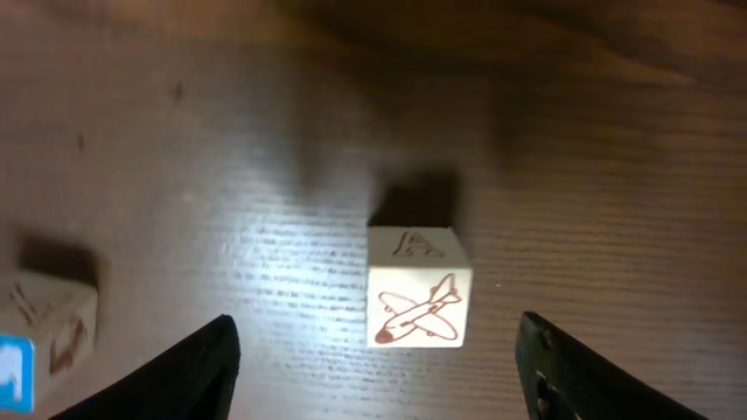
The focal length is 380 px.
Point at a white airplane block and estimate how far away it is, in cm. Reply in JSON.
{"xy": [417, 296], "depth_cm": 11.1}
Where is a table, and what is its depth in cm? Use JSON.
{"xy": [607, 139], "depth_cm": 12.7}
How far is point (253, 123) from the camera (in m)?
0.123
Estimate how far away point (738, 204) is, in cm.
13.6
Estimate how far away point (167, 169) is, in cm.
12.8
